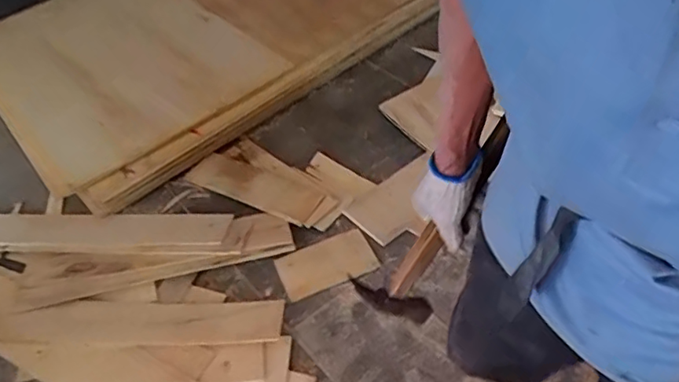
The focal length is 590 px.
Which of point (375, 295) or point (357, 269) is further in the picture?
point (357, 269)

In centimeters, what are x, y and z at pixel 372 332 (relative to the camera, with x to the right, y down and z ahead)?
(8.1, 34.8, 144.7)

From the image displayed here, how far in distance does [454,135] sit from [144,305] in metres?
1.09

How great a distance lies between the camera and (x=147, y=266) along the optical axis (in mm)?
1548

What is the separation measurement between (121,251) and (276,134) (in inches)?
23.87

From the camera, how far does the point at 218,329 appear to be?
1430mm

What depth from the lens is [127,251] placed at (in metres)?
1.59

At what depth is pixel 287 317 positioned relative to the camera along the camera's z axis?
146.2cm

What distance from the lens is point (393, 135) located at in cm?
188.4

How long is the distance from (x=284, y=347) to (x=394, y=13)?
1.27 meters

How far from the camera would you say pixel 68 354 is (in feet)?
4.60

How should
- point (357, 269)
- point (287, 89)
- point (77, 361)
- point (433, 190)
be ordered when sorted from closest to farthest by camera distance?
point (433, 190) < point (77, 361) < point (357, 269) < point (287, 89)

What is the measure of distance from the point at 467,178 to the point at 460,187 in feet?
0.05

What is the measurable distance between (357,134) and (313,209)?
13.21 inches

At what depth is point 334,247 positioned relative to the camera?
1610mm

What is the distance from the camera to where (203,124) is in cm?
180.7

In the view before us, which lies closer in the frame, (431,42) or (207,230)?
(207,230)

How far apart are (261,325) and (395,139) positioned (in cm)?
75.0

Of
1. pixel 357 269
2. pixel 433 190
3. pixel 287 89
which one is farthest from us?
pixel 287 89

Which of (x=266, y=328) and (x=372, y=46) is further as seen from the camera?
(x=372, y=46)

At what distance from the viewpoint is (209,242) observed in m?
1.60

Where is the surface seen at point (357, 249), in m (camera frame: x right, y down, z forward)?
(0.051, 0.161, 1.611)

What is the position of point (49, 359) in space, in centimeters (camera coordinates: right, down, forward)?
(-70.0, 40.7, 141.3)
